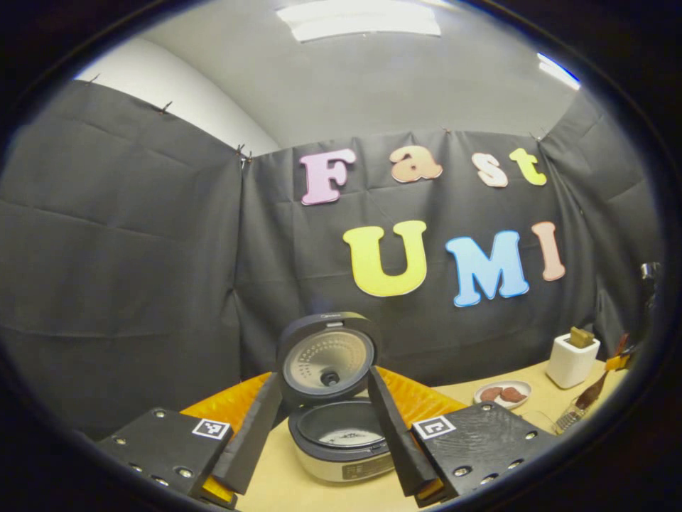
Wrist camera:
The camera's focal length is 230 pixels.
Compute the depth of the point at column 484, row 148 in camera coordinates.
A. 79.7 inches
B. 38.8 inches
B
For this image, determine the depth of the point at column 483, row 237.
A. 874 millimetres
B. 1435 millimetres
A
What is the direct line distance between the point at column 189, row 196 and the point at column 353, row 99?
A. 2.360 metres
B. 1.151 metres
A
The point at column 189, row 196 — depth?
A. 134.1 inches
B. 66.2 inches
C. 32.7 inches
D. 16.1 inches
C
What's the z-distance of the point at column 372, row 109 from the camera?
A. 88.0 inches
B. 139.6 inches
A
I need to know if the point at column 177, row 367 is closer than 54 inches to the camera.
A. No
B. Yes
B
